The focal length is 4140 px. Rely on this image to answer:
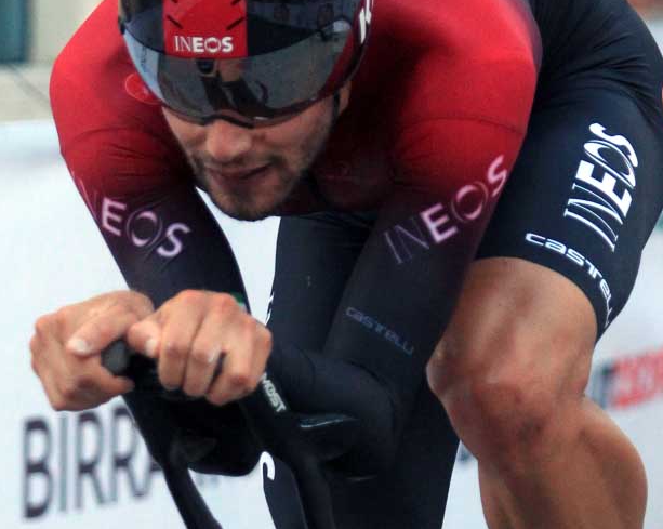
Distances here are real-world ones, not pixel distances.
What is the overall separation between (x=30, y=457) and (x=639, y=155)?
2.18 metres

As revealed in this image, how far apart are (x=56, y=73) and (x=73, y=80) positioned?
9 centimetres

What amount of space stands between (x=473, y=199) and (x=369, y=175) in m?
0.55

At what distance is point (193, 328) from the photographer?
463 cm

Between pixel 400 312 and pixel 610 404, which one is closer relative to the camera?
pixel 400 312

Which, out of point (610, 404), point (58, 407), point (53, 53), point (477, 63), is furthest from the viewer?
point (53, 53)

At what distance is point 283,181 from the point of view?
18.1ft

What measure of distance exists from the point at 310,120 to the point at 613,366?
6.14 meters

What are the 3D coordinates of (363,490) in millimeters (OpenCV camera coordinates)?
(52, 362, 6620)

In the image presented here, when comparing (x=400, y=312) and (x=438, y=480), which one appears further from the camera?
(x=438, y=480)

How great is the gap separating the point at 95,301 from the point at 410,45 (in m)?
1.18

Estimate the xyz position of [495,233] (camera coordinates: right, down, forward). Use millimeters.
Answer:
(253, -48, 6359)

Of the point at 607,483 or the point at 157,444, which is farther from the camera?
the point at 607,483

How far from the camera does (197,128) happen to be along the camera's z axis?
17.5ft

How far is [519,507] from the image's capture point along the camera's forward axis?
21.0 ft

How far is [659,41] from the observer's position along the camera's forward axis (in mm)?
11818

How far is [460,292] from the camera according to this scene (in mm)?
5667

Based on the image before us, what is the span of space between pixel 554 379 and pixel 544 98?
956 mm

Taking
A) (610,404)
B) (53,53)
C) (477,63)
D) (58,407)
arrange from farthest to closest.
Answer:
(53,53) > (610,404) > (477,63) > (58,407)

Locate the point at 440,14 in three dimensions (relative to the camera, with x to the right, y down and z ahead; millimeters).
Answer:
(157, -360, 5965)

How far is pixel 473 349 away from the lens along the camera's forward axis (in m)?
6.01

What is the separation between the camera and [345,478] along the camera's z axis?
544 centimetres

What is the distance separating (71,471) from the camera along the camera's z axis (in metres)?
8.66
